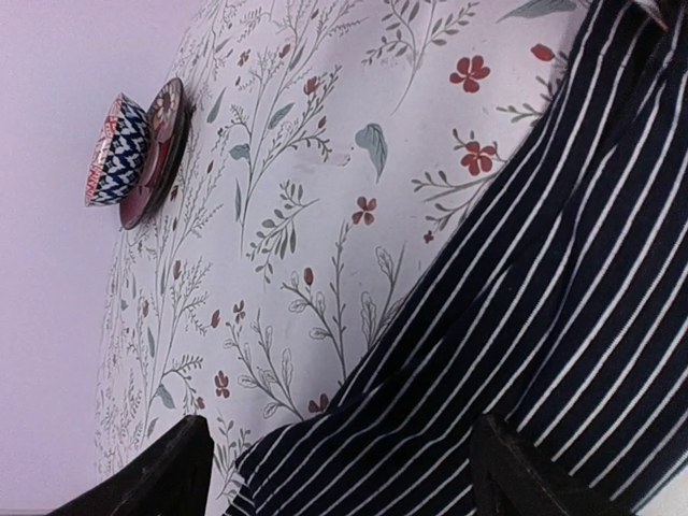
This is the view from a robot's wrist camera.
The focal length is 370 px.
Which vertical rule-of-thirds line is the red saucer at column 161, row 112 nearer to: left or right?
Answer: left
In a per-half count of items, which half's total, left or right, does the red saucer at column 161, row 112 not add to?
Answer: right
